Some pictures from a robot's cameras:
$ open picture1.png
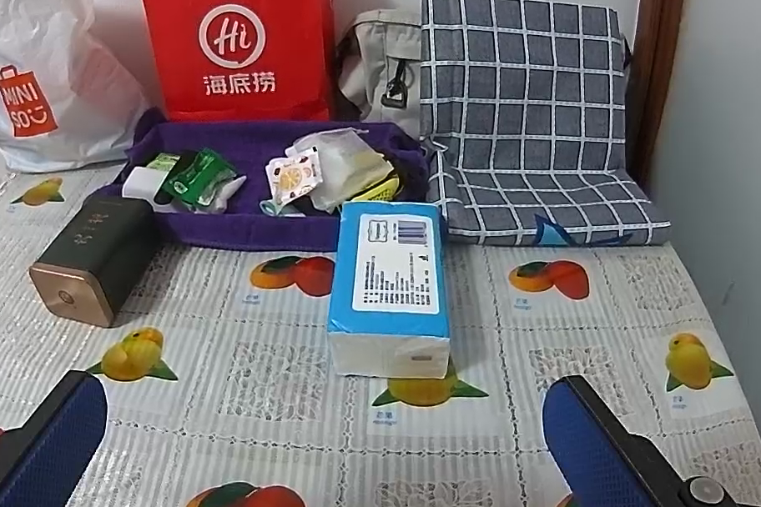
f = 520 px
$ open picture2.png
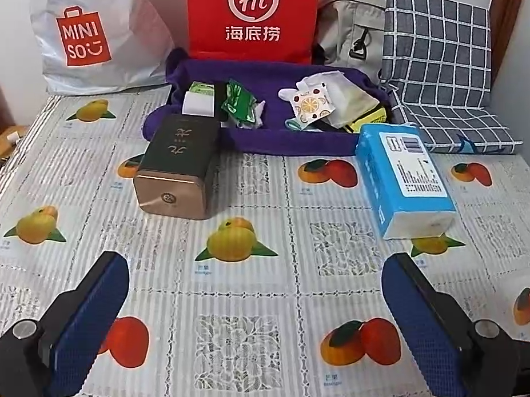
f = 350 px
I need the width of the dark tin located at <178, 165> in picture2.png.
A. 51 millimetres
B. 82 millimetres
B.
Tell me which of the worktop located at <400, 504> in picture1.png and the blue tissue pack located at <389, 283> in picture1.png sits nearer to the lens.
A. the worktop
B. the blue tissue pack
A.
